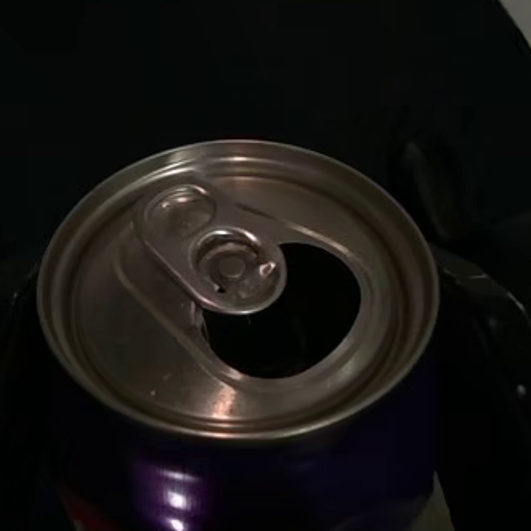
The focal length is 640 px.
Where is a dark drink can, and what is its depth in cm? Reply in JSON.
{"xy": [239, 294], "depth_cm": 7.6}
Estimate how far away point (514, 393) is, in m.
0.065
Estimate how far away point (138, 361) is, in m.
0.073
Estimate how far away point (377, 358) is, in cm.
7.2
